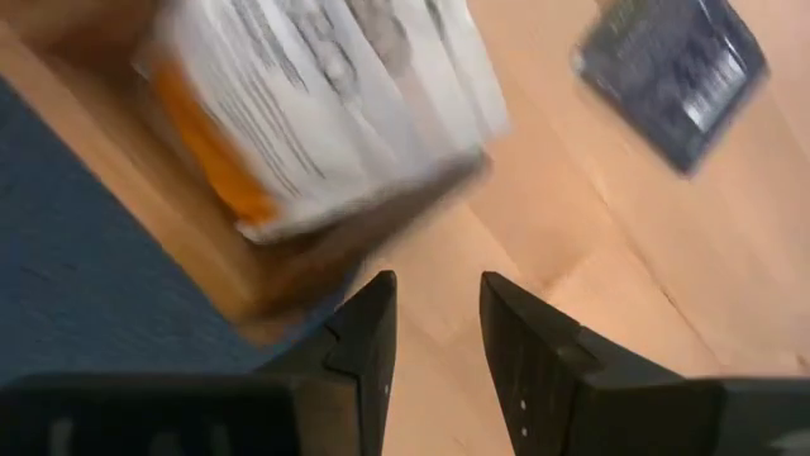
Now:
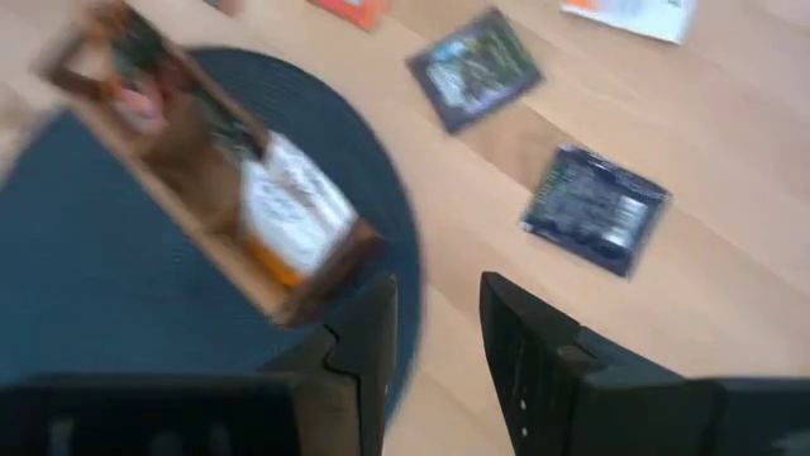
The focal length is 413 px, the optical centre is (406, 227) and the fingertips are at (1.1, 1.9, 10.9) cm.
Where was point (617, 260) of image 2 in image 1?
[685, 148]
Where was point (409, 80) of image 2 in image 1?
out of view
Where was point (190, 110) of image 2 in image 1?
out of view
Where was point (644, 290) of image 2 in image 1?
[706, 194]
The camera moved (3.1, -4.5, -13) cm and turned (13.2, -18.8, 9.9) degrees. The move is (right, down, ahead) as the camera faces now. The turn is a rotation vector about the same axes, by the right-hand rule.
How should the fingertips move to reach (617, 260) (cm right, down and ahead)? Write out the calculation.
In image 1: (685, 148)
Lens distortion: small
Corrected for the turn = (685, 148) rotated by (-13.2, 18.8, -9.9) degrees = (913, 159)
Shift in x = 913 - 617 = 296 px
Pixels from centre = 913 - 406 = 507 px
Depth = (focal length * move right - pixels from centre * move ahead) / shift = (413 * 3.1 - 507 * (-13)) / 296 = (1280.3 - (-6591)) / 296 = 7871.3 / 296 = 26.6 cm
Right of the camera = (x - centre x) * depth / focal length = (617 - 406) * 26.6 / 413 = 13.6 cm
Down from the camera = (y - centre y) * depth / focal length = (260 - 227) * 26.6 / 413 = 2.1 cm
From the fingertips = (right, down, depth) - fingertips = (13.6, 2.1, 26.6) - (1.1, 1.9, 10.9) = (12.5, 0.2, 15.7) cm
Would the fingertips close on that exact spot? no
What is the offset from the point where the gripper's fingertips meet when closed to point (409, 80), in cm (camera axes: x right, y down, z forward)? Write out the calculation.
In image 1: out of view, so can't triangulate
Estimated depth: about 30.4 cm
Right of the camera = (x - centre x) * depth / focal length = (409 - 406) * 30.4 / 413 = 0.2 cm
Down from the camera = (y - centre y) * depth / focal length = (80 - 227) * 30.4 / 413 = -10.8 cm
From the fingertips = (right, down, depth) - fingertips = (0.2, -10.8, 30.4) - (1.1, 1.9, 10.9) = (-0.9, -12.7, 19.5) cm
Would the fingertips close on that exact spot? no
